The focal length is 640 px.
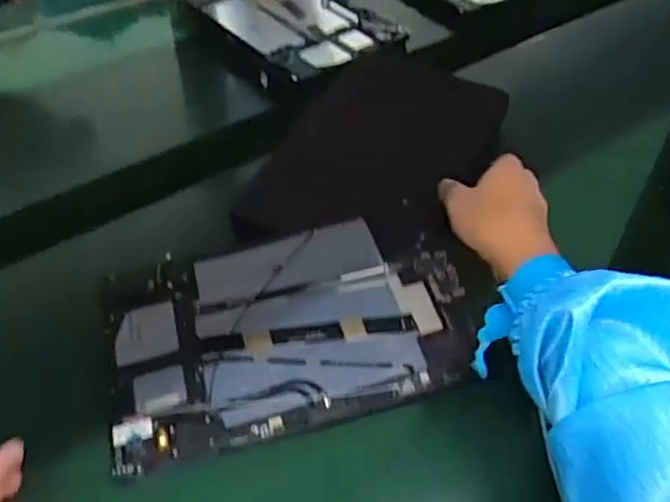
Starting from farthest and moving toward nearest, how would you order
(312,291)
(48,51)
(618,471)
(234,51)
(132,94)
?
1. (132,94)
2. (48,51)
3. (234,51)
4. (312,291)
5. (618,471)

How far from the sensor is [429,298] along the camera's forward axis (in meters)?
0.44

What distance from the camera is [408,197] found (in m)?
0.49

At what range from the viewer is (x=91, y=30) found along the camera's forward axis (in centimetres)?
86.3

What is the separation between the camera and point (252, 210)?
0.51m

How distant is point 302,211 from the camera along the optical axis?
499mm

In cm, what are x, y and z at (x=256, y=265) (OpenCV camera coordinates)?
(-5.6, 1.0, 46.3)

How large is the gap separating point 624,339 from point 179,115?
2.704ft

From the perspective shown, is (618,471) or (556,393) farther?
(556,393)

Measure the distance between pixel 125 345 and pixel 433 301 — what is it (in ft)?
0.68

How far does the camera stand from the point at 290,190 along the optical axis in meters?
0.52

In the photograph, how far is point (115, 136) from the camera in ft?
3.37

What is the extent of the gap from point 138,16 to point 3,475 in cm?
70.5

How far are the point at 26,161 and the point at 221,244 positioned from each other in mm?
647

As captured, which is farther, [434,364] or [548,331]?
[434,364]

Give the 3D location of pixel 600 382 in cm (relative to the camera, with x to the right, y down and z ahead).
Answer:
(12.5, 6.2, 30.2)

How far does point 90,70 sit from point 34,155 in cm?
17.3

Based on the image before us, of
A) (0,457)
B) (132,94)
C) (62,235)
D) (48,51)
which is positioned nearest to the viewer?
(0,457)

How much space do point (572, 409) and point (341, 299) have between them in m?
0.18

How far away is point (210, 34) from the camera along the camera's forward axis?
2.408 feet

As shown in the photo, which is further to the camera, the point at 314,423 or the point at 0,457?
the point at 314,423

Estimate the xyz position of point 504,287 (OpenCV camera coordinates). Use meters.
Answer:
(0.097, 0.021, 0.365)

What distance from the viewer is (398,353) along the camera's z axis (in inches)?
16.23
